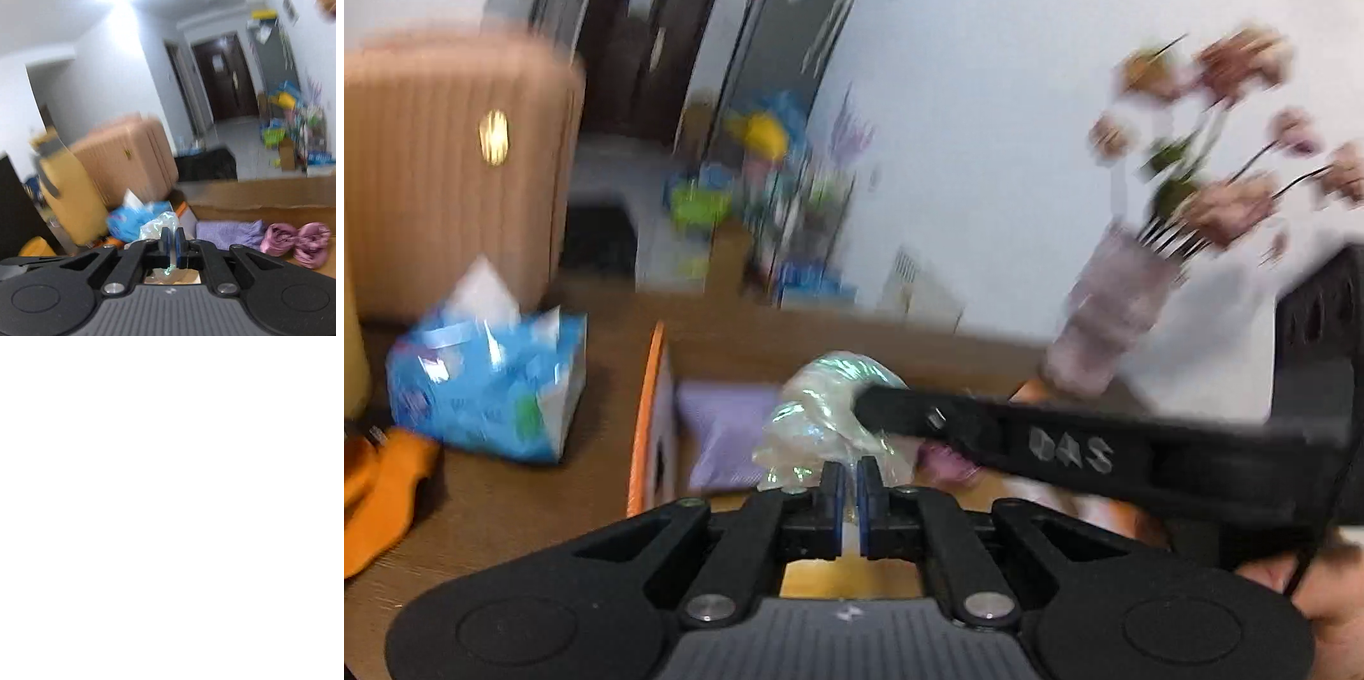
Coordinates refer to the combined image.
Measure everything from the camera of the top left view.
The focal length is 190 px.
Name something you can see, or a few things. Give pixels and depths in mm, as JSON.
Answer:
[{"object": "folded lilac cloth", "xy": [228, 234], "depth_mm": 306}, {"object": "tan suitcase", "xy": [125, 160], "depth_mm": 483}]

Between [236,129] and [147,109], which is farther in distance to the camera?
[236,129]

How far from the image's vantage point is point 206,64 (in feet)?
13.45

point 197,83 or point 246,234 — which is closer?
point 246,234

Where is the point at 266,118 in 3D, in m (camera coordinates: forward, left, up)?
(3.677, -2.094, 1.106)

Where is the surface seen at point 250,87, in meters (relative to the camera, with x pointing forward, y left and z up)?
(3.913, -1.884, 1.916)

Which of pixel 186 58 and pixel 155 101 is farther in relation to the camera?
pixel 186 58

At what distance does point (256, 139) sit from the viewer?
9.595 feet

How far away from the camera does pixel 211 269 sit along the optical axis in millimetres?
67

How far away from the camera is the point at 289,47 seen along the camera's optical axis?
188.1cm

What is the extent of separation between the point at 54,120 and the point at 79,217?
4.35 m

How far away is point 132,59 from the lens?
2.50 meters

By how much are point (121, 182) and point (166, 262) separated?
45.2cm

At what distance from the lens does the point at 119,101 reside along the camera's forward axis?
9.598ft

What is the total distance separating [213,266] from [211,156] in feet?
3.50

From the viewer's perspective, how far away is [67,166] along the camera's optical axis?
434 mm

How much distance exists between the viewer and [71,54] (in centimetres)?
281.4

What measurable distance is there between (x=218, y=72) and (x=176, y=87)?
1602 mm
